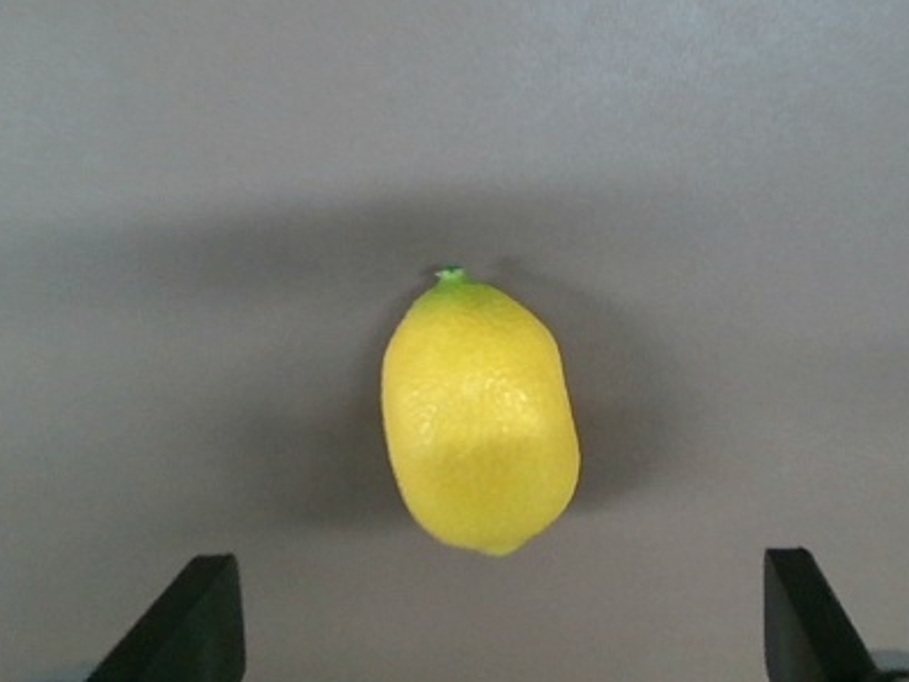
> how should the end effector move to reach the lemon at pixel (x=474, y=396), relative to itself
Left: 0.6 inches, then up: 0.0 inches, then forward: 4.1 inches
